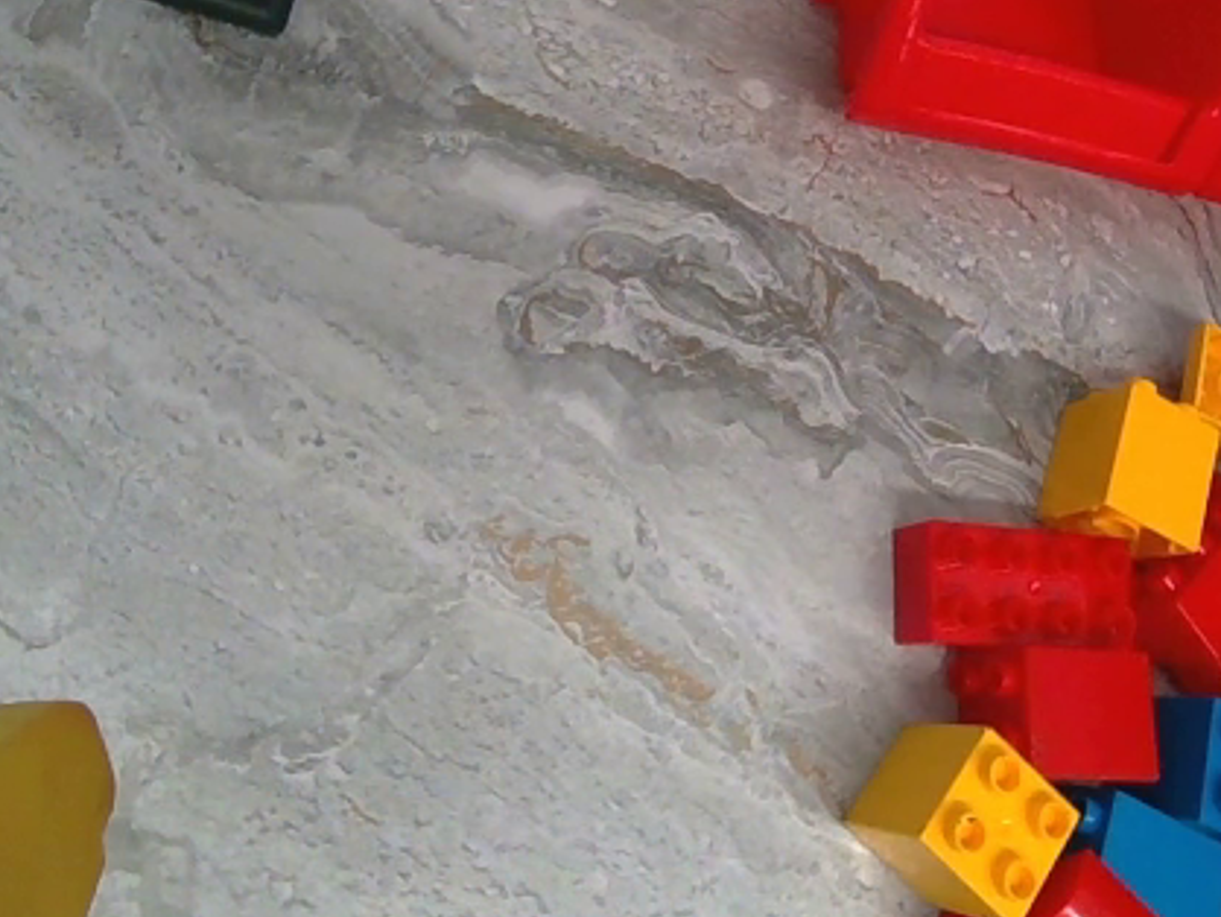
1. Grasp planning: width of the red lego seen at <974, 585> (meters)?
0.03 meters
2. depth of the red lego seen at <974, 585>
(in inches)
12 inches
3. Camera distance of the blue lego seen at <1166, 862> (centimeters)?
28 centimeters
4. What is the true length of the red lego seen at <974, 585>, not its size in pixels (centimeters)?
6 centimeters
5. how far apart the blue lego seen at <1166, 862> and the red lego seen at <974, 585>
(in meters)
0.08 meters
